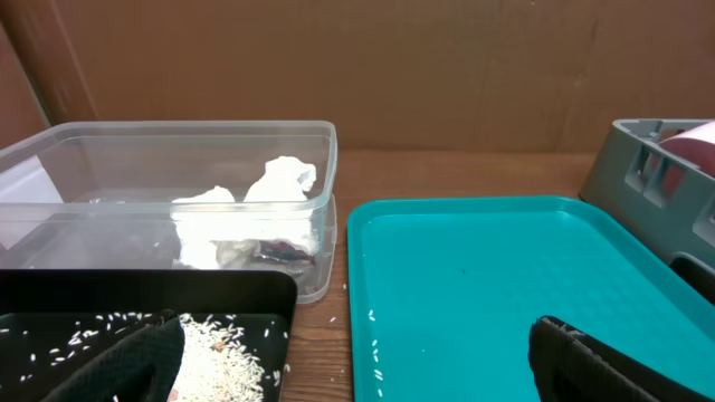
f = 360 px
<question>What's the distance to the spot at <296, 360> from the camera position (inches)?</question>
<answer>I'd say 10.7 inches.</answer>
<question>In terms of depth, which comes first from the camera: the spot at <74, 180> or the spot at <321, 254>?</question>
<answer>That's the spot at <321, 254>.</answer>
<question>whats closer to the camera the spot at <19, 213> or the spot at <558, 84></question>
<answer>The spot at <19, 213> is nearer the lens.</answer>
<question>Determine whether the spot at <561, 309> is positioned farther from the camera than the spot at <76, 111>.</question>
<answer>no</answer>
